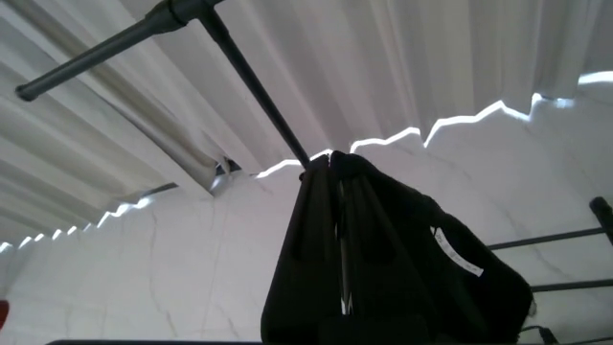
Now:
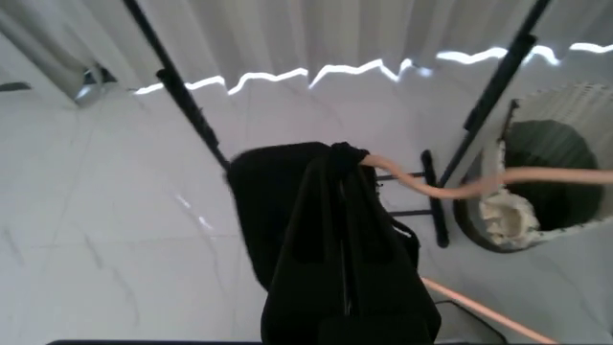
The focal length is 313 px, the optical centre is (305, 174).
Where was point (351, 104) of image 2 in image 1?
[476, 156]
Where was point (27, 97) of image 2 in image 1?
[176, 194]
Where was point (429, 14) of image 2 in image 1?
[560, 42]
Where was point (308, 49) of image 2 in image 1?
[417, 105]
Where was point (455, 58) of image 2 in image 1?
[604, 79]
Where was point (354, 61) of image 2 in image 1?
[470, 109]
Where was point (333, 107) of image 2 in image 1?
[456, 162]
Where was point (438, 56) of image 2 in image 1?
[580, 81]
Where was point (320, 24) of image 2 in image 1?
[428, 81]
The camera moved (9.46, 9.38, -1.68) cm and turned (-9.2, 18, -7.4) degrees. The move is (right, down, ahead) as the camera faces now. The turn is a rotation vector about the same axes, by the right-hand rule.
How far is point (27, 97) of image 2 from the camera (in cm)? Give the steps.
Match in image 1: (176, 194)
Lens distortion: too large to triangulate
Depth ≈ 163.3 cm
